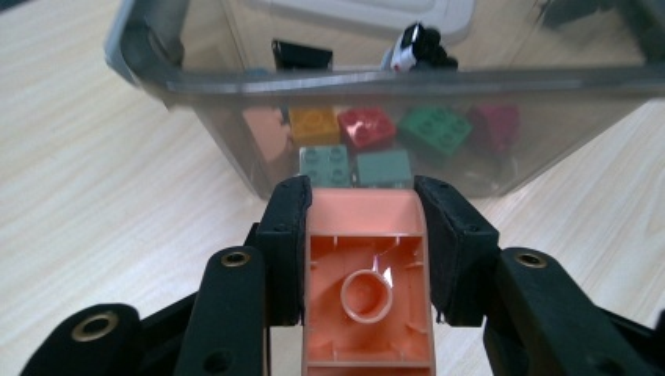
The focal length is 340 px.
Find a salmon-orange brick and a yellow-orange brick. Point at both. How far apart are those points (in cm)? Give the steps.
Salmon-orange brick: pixel (366, 274), depth ≈ 8.8 cm
Yellow-orange brick: pixel (314, 121), depth ≈ 14.2 cm
Difference across the image ≈ 5.3 cm
Depth difference = 14.2 − 8.8 = 5.4 cm
Distance = √(difference across the image² + depth difference²) = √(5.3² + 5.4²) = 7.6 cm
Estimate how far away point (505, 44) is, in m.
0.314
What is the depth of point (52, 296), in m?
0.207
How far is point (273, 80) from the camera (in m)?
0.115
